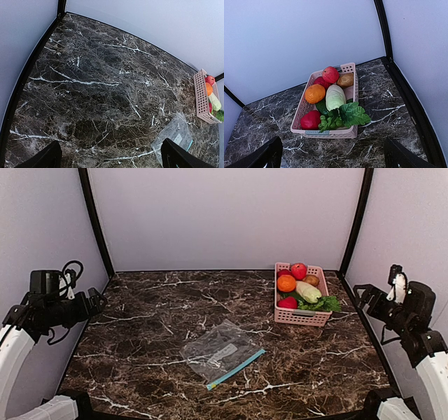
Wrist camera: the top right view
Along the gripper's pointing direction, the brown potato located at (345,79) lies ahead of the fingertips by 361 millimeters.
The off-center distance of the pale gourd located at (335,97) from the gripper centerline is 6 millimeters to the right.
Of the red apple located at (330,74) and the grapes located at (329,122), the one closer to the gripper's fingertips is the grapes.
The dark-green pepper located at (322,108) lies roughly 312 millimeters from the fingertips.
